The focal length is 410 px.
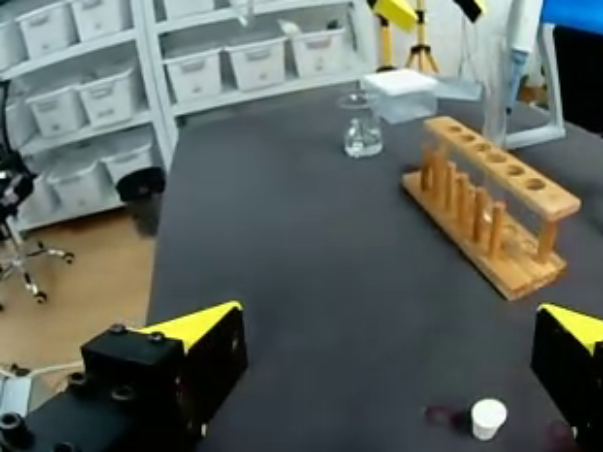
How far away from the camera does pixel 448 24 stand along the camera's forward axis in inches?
96.06

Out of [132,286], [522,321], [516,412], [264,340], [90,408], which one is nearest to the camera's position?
[90,408]

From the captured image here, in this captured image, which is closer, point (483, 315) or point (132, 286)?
point (483, 315)

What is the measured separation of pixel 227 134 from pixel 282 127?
0.360ft

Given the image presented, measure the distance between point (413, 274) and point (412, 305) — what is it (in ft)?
0.140

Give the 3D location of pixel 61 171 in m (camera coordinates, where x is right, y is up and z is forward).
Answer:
(-1.366, 0.239, 1.999)

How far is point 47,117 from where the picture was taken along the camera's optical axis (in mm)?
1798

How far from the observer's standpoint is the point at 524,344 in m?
0.278

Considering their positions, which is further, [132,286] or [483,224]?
[132,286]

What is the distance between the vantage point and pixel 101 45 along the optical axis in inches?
66.98

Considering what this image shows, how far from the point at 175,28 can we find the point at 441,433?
197.1cm

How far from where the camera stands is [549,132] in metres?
0.553

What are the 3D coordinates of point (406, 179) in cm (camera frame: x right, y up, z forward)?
(13.3, 5.9, 50.6)

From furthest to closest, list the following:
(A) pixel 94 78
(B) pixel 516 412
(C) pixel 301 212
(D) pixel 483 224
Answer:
1. (A) pixel 94 78
2. (C) pixel 301 212
3. (D) pixel 483 224
4. (B) pixel 516 412

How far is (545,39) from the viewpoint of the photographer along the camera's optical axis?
465 mm

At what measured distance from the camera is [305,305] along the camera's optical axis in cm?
37.2

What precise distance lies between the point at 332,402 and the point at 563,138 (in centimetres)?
55.4

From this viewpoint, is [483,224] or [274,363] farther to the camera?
[483,224]

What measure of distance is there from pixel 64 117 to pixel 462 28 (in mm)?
2603

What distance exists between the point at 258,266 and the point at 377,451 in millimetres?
235

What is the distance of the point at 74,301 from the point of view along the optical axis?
5.350 ft

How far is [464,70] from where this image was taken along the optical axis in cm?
263.9

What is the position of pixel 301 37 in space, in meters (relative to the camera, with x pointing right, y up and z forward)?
(-0.027, 0.912, 1.863)
